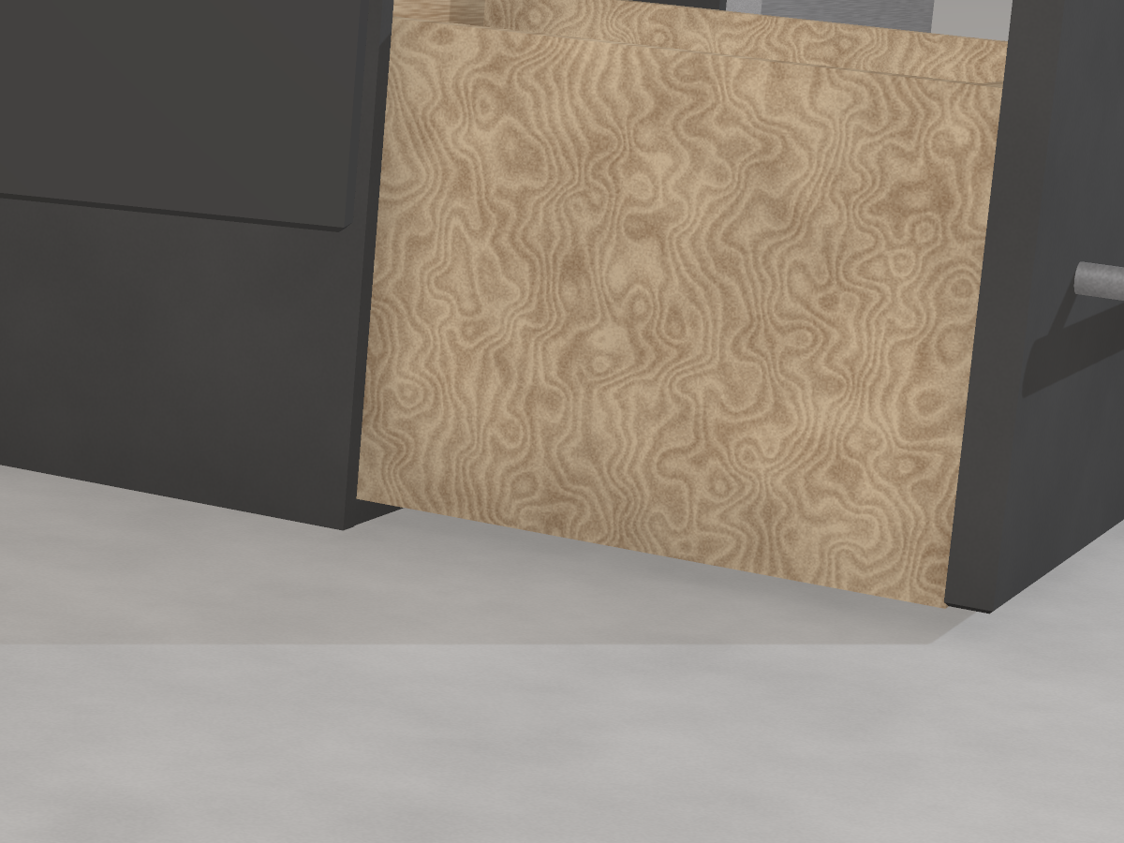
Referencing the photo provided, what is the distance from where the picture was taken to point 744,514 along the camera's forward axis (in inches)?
28.25

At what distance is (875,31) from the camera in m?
0.90

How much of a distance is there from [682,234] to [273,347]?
4.43 inches

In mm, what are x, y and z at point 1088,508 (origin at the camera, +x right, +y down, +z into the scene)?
(137, 22, 768)

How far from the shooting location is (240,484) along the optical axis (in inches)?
29.99

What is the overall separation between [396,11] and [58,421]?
0.620 ft

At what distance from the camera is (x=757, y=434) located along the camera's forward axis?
71.3 cm

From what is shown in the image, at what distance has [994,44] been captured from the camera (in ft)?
2.91

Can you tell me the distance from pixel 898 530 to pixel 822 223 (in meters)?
0.07

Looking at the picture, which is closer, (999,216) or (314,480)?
(999,216)

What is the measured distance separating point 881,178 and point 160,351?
0.20 m

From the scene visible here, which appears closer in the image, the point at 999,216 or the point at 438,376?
the point at 999,216

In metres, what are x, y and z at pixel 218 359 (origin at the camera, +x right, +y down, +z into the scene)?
(-0.088, -0.016, 0.759)

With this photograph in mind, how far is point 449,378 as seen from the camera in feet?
2.44

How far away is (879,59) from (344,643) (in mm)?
333

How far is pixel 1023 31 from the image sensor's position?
0.67 meters

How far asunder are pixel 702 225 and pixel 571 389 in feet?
0.18

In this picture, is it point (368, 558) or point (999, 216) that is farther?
point (368, 558)

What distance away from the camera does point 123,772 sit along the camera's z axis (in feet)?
1.79

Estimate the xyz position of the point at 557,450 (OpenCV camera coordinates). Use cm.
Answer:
(-0.1, 0.7, 73.6)

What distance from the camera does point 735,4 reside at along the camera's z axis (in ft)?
7.49
